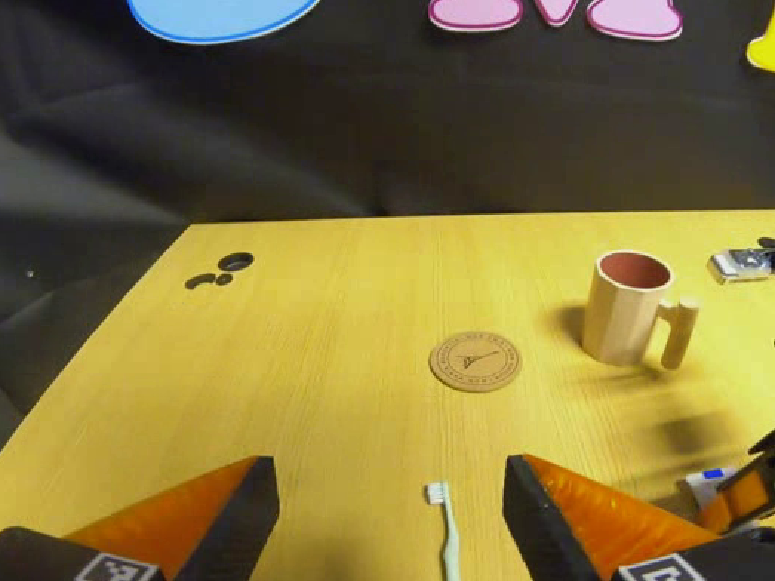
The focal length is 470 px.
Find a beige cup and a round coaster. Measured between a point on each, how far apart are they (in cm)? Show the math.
Beige cup: at (629, 307), depth: about 38.6 cm
Round coaster: at (474, 360), depth: about 44.3 cm
Difference across the image: about 14.6 cm
Depth difference = 44.3 - 38.6 = 5.7 cm
Distance = sqrt(difference across the image^2 + depth difference^2) = sqrt(14.6^2 + 5.7^2) = 15.7 cm
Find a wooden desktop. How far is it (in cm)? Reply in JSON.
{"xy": [337, 347], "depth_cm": 47.0}
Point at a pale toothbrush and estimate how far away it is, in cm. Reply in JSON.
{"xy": [454, 577], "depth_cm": 23.7}
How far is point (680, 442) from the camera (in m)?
0.319
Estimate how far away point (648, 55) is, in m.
0.517
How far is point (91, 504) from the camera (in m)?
0.275
